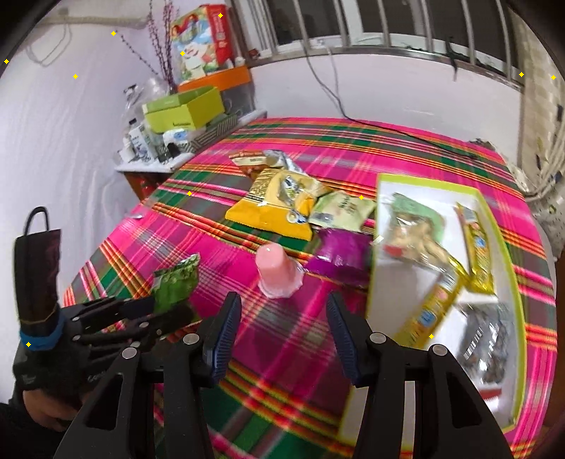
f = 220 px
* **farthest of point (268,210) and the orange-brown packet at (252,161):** The orange-brown packet at (252,161)
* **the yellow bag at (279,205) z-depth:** 23.1 cm
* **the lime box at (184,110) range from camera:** 50.3 cm
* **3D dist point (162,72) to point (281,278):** 109.0 cm
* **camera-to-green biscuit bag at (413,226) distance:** 17.0 cm
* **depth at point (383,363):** 6.1 cm
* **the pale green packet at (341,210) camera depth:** 23.7 cm
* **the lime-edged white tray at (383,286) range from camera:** 17.9 cm
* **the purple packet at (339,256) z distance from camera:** 18.4 cm
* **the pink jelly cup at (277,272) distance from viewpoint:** 18.0 cm
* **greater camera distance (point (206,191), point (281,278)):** Point (206,191)
